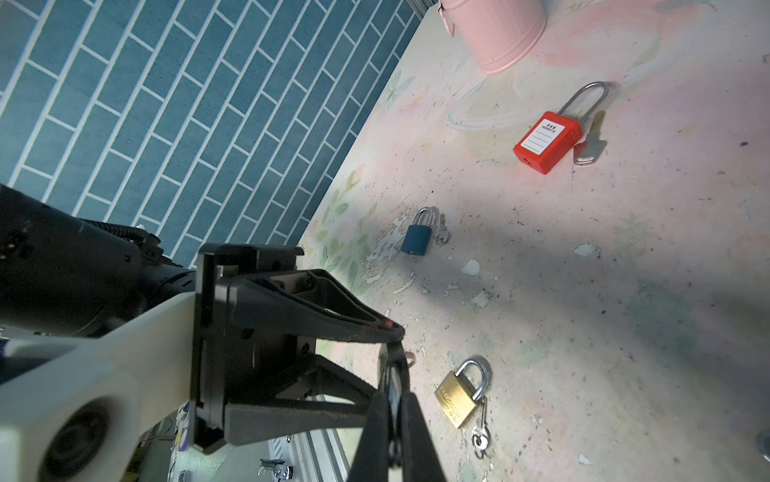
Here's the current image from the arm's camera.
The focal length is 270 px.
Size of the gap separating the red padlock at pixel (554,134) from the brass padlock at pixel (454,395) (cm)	17 centimeters
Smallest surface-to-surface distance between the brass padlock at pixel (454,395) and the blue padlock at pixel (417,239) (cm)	13 centimeters
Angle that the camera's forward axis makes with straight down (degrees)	55°
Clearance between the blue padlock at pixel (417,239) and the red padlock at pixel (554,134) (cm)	11 centimeters
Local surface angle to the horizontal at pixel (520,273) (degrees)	0°
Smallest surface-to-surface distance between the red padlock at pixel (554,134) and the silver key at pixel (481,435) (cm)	20 centimeters
